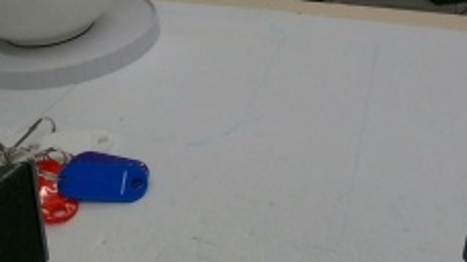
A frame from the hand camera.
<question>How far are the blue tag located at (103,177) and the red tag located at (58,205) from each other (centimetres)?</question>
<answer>2.7 centimetres</answer>
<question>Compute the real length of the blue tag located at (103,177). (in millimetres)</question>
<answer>45 millimetres</answer>
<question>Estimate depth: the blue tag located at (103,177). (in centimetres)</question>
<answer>23.0 centimetres</answer>
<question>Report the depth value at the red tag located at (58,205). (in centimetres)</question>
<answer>22.7 centimetres</answer>
